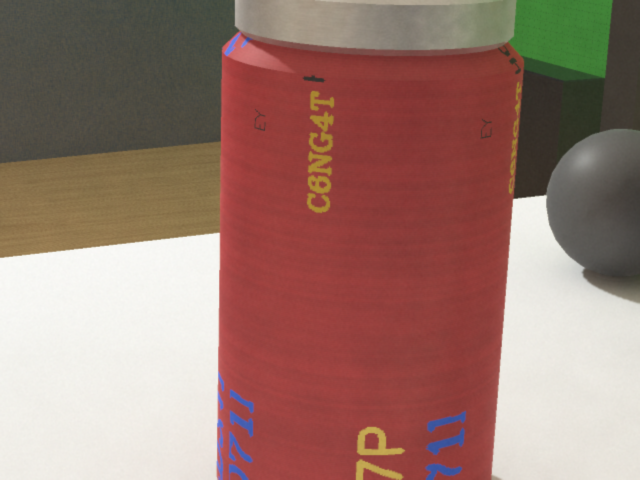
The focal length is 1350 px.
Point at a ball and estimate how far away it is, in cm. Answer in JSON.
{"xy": [599, 202], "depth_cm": 58.4}
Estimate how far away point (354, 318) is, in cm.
35.1
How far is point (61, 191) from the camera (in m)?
3.630
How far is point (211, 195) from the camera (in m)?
3.643
